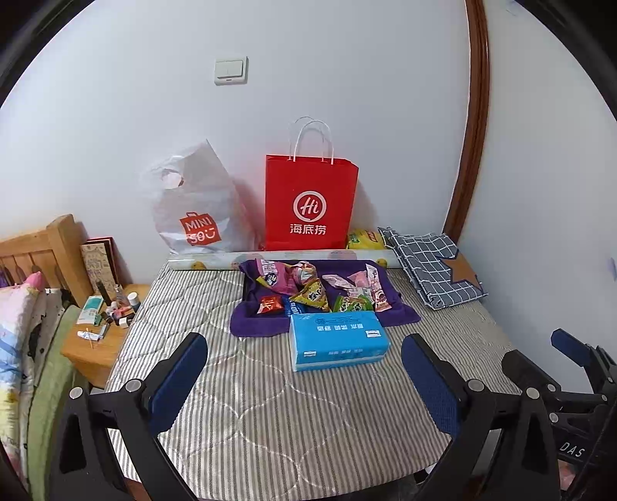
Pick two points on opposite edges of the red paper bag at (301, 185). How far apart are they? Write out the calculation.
Actual span ≈ 22.7 cm
Edges: (265, 185), (356, 185)
Span in pixels = 356 - 265 = 91 px
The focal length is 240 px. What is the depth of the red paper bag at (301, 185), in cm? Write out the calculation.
Depth = focal length × actual span / span in pixels = 240 × 22.7 / 91 = 59.9 cm
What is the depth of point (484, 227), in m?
0.637
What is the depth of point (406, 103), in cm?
54.5
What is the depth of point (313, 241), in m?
0.652
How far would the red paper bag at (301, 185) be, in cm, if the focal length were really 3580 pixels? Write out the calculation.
Depth = focal length × actual span / span in pixels = 3580 × 22.7 / 91 = 893.0 cm
